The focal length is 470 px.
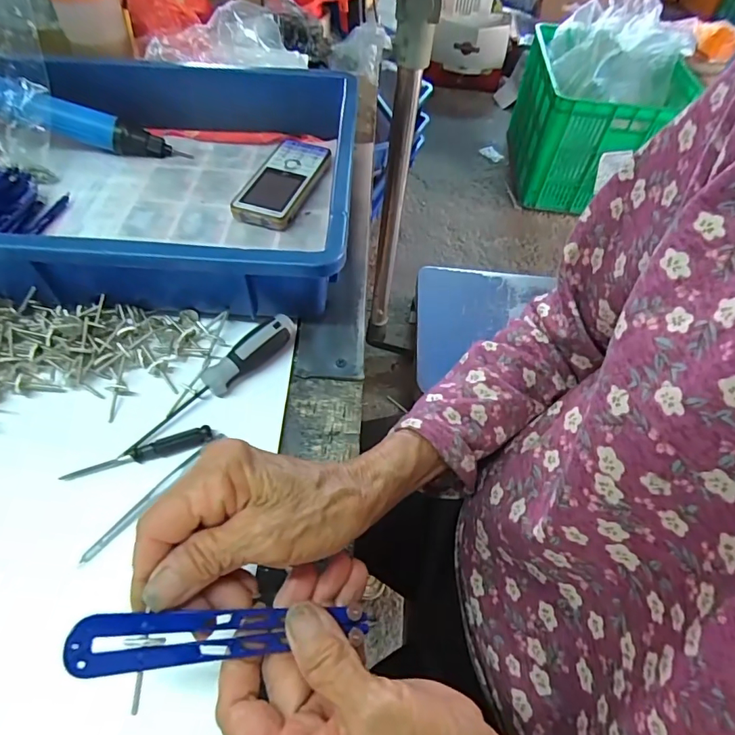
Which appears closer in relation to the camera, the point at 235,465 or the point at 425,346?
the point at 235,465

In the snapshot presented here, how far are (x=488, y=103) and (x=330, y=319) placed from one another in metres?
2.43

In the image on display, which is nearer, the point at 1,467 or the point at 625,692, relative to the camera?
the point at 625,692

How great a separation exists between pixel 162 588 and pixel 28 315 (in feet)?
0.92

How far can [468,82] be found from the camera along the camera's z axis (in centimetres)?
234.5

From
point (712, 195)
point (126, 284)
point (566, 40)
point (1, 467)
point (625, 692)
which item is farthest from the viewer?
point (566, 40)

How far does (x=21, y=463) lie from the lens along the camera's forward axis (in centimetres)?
31.5

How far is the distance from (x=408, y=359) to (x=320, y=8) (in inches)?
29.27

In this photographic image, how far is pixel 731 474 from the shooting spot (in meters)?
0.17

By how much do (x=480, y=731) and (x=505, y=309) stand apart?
1081 mm

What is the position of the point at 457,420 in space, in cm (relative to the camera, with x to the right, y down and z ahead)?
(5.1, 3.0, 26.5)

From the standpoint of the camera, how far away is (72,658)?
0.572 ft

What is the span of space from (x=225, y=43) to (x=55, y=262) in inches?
14.68

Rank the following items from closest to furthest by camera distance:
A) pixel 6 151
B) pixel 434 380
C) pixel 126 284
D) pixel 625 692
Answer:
pixel 625 692 → pixel 126 284 → pixel 6 151 → pixel 434 380

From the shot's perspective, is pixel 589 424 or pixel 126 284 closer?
pixel 589 424

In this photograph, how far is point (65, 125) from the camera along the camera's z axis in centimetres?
47.7

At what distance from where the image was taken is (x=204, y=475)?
201 mm

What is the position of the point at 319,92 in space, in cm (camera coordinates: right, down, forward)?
(-5.1, -29.1, 50.2)

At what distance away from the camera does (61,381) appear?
33.6 centimetres

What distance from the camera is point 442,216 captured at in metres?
1.67

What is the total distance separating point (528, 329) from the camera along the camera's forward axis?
0.30 meters

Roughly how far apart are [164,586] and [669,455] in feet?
0.66

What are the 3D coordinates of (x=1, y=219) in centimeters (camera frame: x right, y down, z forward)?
(-32.1, -13.0, 41.6)
